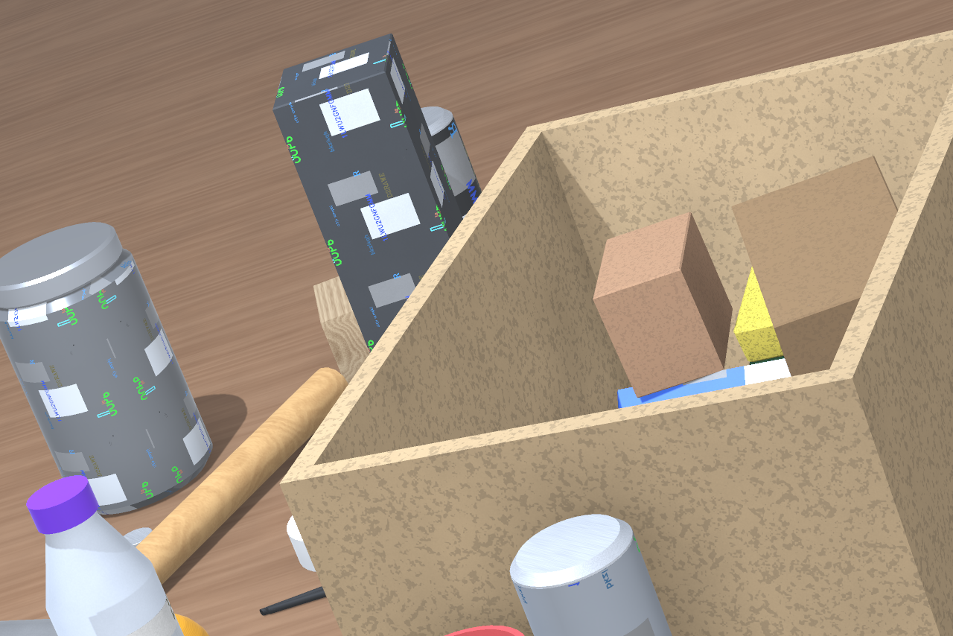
depth offset the jar at (99, 367) relative to the point at (763, 441) (m) = 0.54
the bottle at (95, 569) z-depth (m) = 1.47
the point at (342, 293) compared to the box at (817, 255), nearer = box at (817, 255)
range to the point at (425, 96) (m) = 2.41
the point at (114, 251) camera depth (m) = 1.85
the point at (894, 503) depth estimate (m) = 1.30
